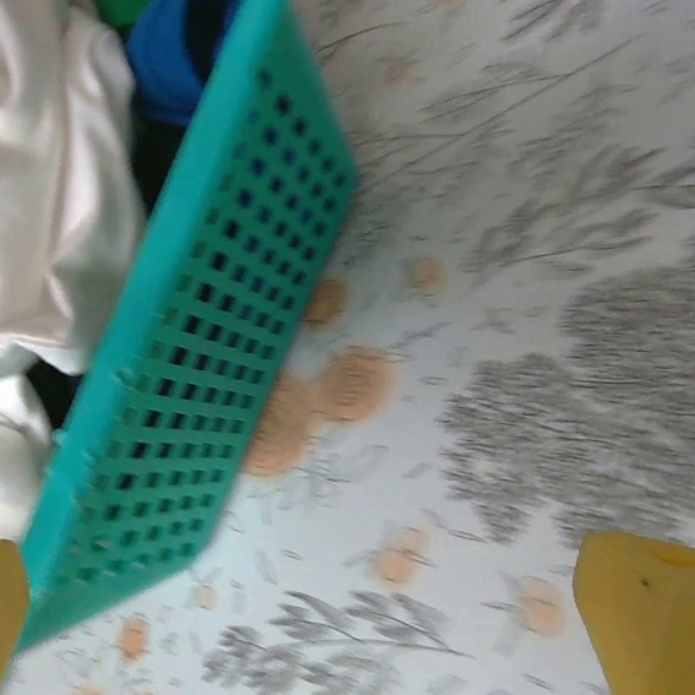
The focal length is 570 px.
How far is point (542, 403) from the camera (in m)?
0.178
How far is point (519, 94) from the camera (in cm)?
21.0
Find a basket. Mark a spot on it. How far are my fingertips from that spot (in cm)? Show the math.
Where the fingertips would meet: at (301, 562), depth ~ 9.3 cm
Basket: at (249, 213), depth ~ 16.8 cm
Ahead = object depth - fingertip depth = 16.8 - 9.3 = 7.5 cm
Right of the fingertips ~ -1.4 cm
Down from the fingertips ~ -7.5 cm
Total distance = sqrt(ahead**2 + right**2 + down**2) = sqrt(7.5**2 + (-1.4)**2 + (-7.5)**2) = 10.7 cm
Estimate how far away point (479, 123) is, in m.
0.217
